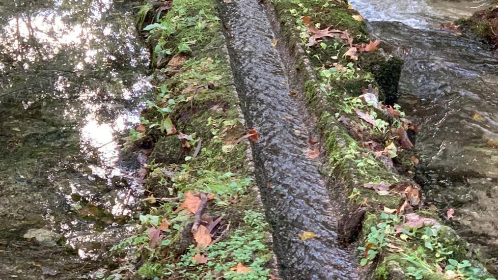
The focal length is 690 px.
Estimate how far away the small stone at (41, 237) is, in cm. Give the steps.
Endpoints: (24, 233), (56, 244)
True size ≈ 15.7 cm
Apparent size = sqrt((56 - 24)^2 + (244 - 233)^2) = 34 px
Distance from the camera = focal length * true size / apparent size = 690 * 15.7 / 34 = 318.6 cm
